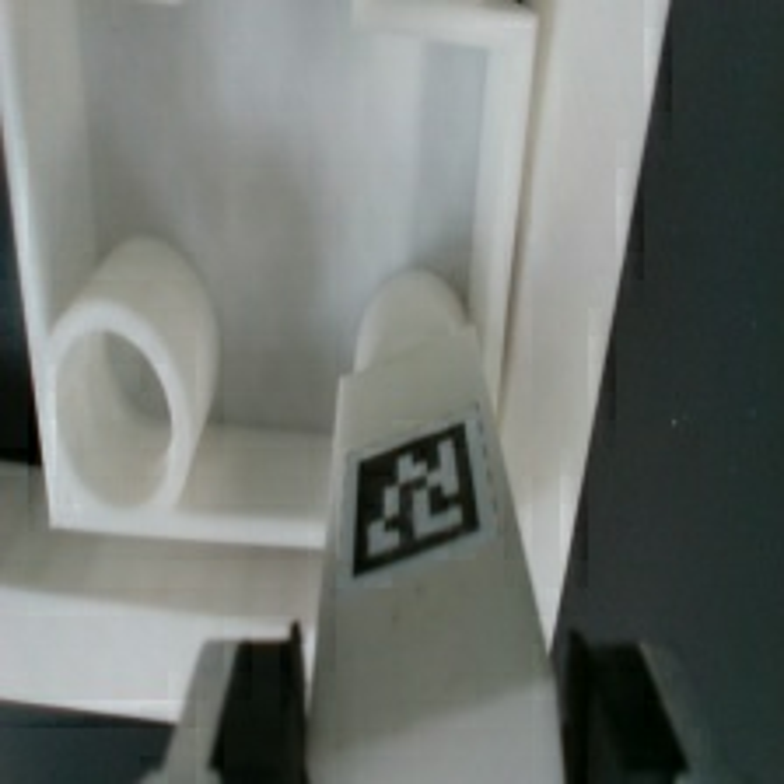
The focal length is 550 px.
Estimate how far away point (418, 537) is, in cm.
9.0
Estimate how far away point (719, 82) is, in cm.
13.9
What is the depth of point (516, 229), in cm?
11.8
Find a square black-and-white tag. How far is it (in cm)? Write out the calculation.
Pixel: (421, 495)
Edge pixels: (343, 523), (487, 469)
Size in pixels = sqrt((487 - 343)**2 + (523 - 469)**2) = 154 px
Real size ~ 2.6 cm
Distance from the camera = focal length * real size / size in pixels = 550 * 2.6 / 154 = 9.3 cm
